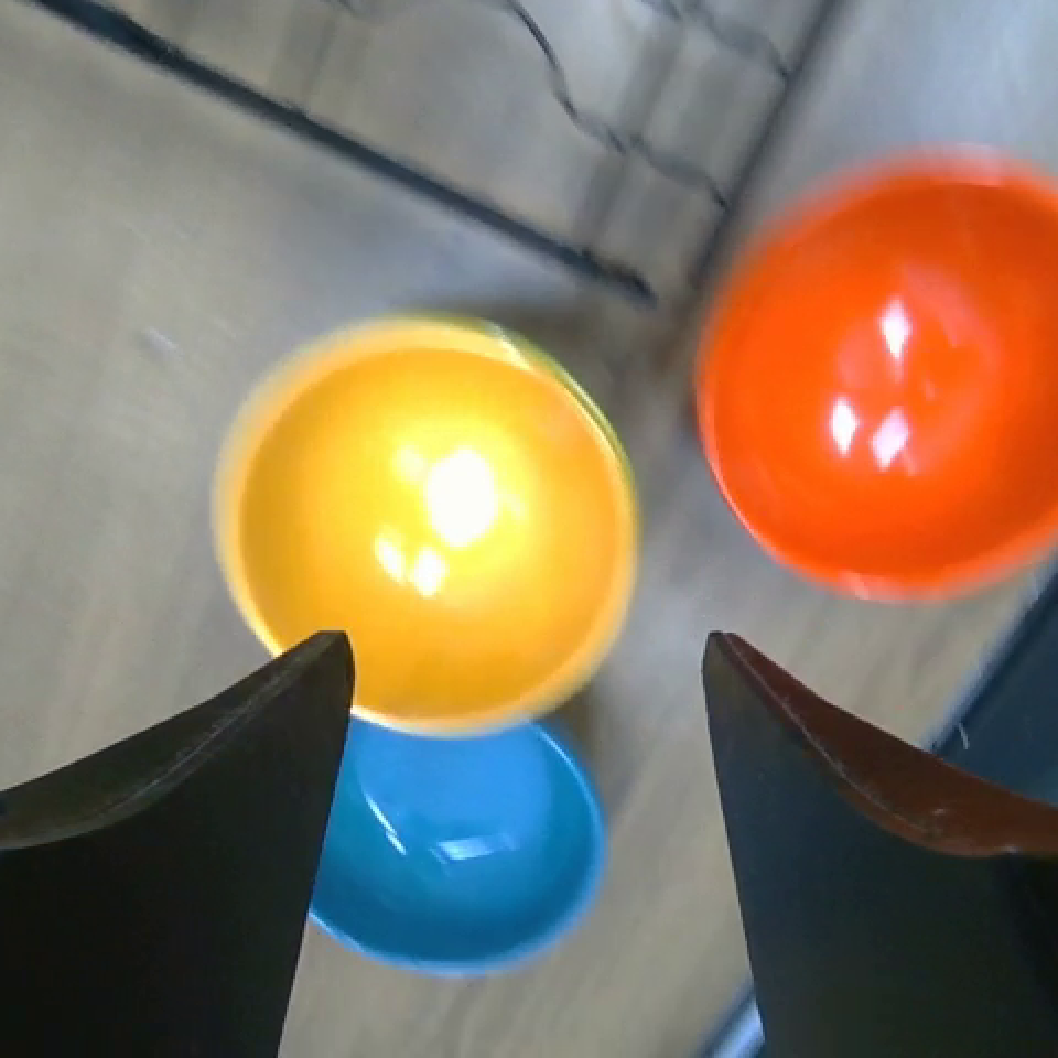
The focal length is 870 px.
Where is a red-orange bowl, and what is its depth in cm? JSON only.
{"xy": [924, 371], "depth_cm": 25.6}
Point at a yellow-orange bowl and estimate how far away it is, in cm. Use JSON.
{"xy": [428, 519], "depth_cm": 27.1}
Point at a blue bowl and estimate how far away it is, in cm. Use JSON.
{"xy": [463, 847], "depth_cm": 33.6}
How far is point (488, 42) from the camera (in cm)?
25.5
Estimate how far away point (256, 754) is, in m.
0.10
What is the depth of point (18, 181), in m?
0.28
